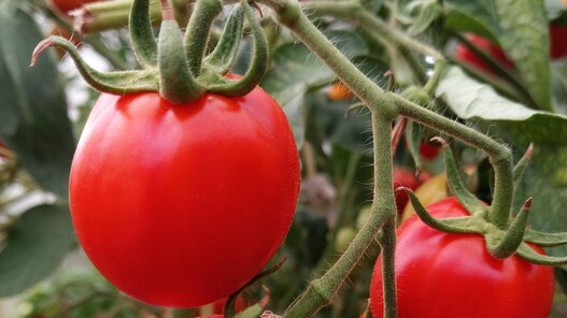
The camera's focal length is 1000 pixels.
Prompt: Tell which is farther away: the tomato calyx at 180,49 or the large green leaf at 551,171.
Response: That's the large green leaf.

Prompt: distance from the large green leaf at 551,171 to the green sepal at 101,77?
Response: approx 11.9 cm

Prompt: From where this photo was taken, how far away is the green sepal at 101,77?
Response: That's 21.8 cm.

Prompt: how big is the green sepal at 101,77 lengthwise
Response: Maybe 2.8 cm.

